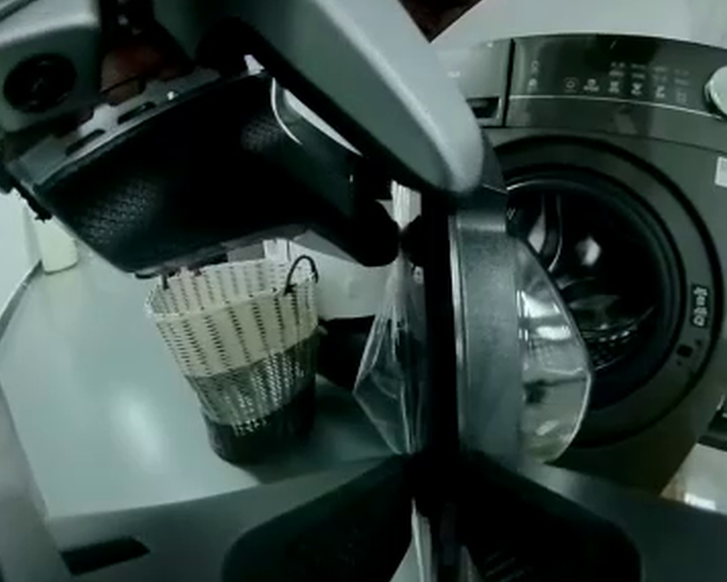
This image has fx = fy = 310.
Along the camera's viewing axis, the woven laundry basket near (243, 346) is 63.5 cm out.
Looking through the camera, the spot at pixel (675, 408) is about 27.6 cm away.
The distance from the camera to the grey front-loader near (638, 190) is 27.1 cm.
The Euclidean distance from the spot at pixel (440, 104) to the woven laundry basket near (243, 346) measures 64.5 cm.
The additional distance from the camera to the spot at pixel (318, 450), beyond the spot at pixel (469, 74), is 38.3 cm.
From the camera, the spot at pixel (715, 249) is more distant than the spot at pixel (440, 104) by 13.9 cm.
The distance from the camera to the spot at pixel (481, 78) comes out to 37.0 cm.
